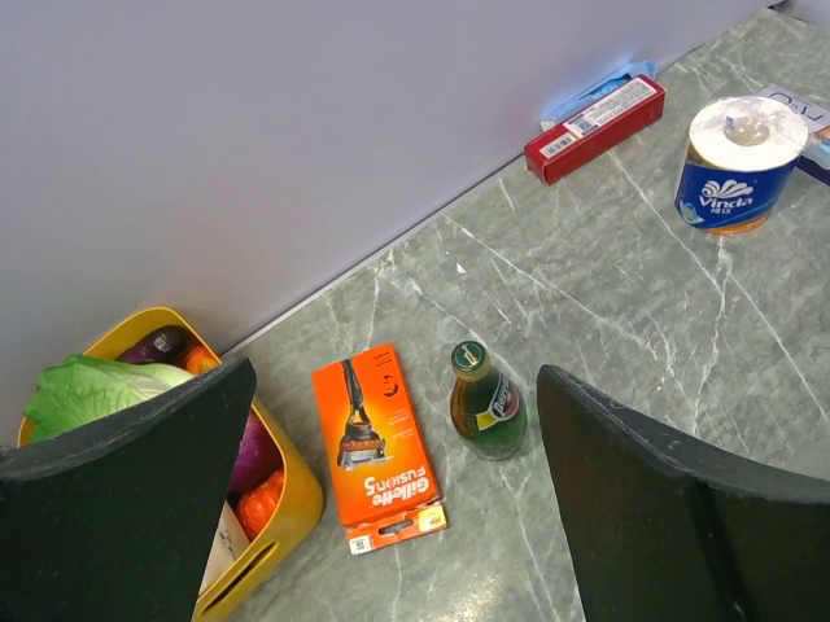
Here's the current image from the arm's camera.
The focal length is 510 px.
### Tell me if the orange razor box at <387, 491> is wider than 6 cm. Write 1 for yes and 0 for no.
1

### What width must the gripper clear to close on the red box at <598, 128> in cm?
~5.9 cm

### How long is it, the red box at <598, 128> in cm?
~19.3 cm

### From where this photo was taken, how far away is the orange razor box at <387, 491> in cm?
~49.9 cm

